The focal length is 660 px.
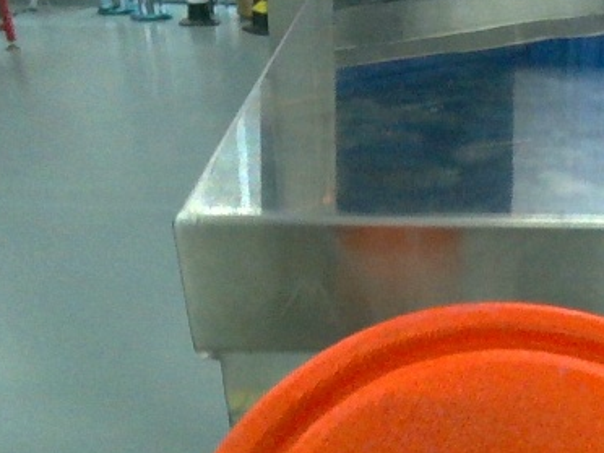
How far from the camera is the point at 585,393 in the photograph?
6.9cm

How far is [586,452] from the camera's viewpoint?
6.7 centimetres

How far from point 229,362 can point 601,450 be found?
0.162 m

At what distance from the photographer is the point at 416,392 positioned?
2.88 inches

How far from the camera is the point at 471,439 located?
0.230 ft

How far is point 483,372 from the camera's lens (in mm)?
72

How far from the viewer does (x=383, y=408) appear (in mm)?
73

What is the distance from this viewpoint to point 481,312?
8.1 centimetres

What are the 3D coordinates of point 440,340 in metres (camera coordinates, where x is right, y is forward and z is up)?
(0.017, 0.077, -0.014)

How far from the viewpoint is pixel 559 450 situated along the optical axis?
0.068m

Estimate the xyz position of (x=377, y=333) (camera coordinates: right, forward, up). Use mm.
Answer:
(9, 80, -13)

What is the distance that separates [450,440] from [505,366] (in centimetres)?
1.1

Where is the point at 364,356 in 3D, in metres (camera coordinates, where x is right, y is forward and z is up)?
(0.007, 0.077, -0.016)

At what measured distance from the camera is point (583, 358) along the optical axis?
0.236 ft
